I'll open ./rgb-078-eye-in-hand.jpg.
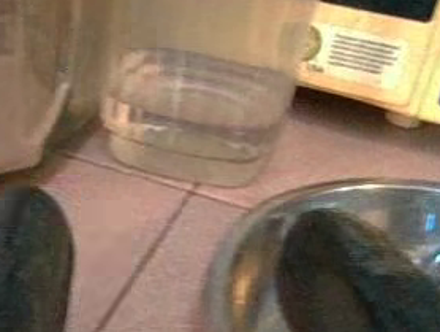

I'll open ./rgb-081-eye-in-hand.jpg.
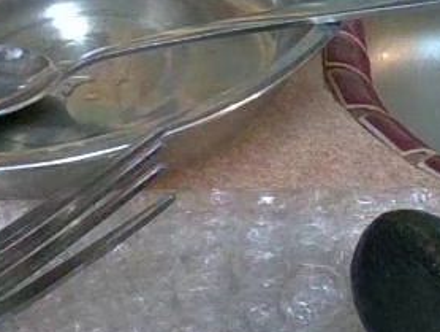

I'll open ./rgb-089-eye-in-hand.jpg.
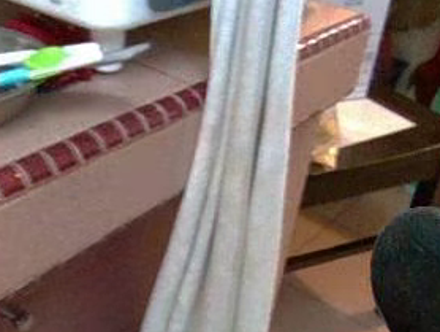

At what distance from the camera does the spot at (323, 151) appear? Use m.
Approximately 0.954 meters
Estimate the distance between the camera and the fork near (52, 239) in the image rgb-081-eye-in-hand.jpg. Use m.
Approximately 0.121 meters
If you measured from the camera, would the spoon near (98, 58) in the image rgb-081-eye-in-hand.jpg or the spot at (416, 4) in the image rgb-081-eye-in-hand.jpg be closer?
The spot at (416, 4) in the image rgb-081-eye-in-hand.jpg
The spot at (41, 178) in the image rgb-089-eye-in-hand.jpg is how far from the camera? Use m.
Approximately 0.343 meters
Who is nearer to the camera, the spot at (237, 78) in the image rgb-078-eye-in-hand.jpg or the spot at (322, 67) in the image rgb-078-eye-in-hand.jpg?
The spot at (237, 78) in the image rgb-078-eye-in-hand.jpg
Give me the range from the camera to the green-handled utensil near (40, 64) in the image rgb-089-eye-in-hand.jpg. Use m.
Approximately 0.362 meters
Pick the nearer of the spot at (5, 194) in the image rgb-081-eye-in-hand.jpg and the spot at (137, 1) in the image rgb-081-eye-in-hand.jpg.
The spot at (5, 194) in the image rgb-081-eye-in-hand.jpg
